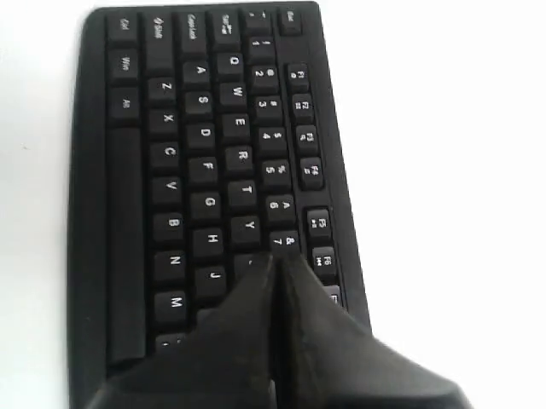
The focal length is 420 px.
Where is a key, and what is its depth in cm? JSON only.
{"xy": [211, 281], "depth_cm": 20.4}
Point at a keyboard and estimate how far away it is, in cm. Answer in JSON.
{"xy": [207, 161], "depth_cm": 22.1}
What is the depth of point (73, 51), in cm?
25.2
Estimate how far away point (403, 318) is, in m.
0.231
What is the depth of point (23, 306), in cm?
21.2
